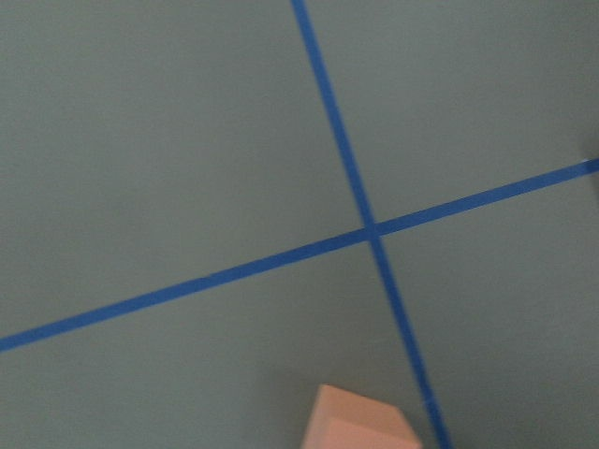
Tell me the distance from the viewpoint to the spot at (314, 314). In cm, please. 33.8 cm
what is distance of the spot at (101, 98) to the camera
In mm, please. 333 mm
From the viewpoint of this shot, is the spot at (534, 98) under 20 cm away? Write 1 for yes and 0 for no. 0
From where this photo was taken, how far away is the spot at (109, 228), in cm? 33.4 cm
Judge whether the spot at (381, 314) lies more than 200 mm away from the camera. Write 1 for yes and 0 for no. 1
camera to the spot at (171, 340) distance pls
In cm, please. 33.6 cm
